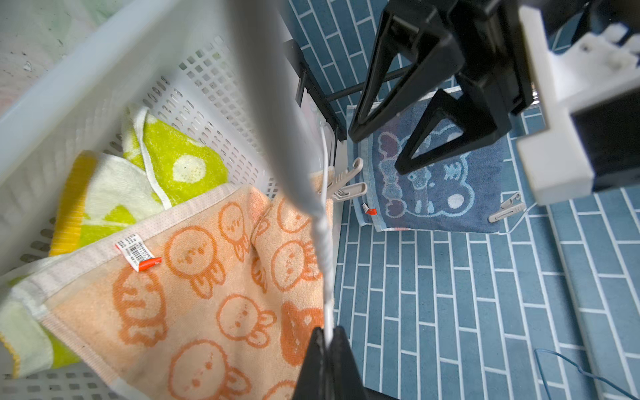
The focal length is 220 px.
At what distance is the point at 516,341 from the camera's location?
46.0 centimetres

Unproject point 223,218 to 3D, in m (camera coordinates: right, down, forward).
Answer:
(-0.115, 0.013, 0.259)

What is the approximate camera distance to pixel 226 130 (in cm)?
32.4

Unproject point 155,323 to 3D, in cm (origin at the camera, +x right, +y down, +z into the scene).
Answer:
(-14.7, 9.5, 19.6)

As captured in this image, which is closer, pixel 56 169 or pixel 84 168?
pixel 56 169

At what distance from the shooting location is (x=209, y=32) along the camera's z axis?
236 millimetres

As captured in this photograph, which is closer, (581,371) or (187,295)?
(187,295)

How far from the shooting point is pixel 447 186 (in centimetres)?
41.5

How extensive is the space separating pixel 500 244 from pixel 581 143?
55.3cm

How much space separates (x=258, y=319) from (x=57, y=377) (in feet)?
0.489

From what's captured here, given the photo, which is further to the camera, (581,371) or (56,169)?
(581,371)

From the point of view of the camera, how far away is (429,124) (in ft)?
0.588

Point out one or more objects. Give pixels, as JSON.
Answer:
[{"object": "white wire hanger", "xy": [325, 250]}]

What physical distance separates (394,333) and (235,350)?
0.448 m

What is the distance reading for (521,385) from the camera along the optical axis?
1.418 feet

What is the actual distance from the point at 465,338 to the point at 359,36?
27.55 inches

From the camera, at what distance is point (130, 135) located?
22.2 centimetres

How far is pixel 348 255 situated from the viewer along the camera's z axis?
0.688m
